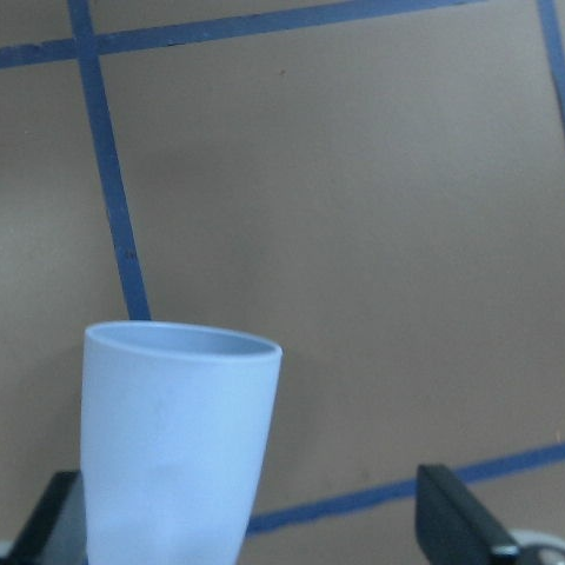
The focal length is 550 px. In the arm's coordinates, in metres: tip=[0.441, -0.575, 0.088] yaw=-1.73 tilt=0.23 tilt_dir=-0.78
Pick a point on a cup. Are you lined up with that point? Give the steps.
Cup: at (178, 397)
Going straight down, the gripper lands at: (230, 458)
Gap right in the image ≈ -0.018 m
Gap up in the image ≈ 0.022 m
Image right, in the arm's axes = (cos(yaw), sin(yaw)) = (cos(-1.73), sin(-1.73)) = (-0.159, -0.987)
Image up, in the arm's axes = (-sin(yaw), cos(yaw)) = (0.987, -0.159)
Move = gap right · image right + gap up · image up = -0.018 · (-0.159, -0.987) + 0.022 · (0.987, -0.159) = (0.025, 0.014) m
Target = tip + move = (0.441, -0.575) + (0.025, 0.014) = (0.466, -0.561) m
Distance to move = √(0.025² + 0.014²) = 0.029 m
Lined up (within 0.02 m)? 0.029 ≥ 0.02, so no
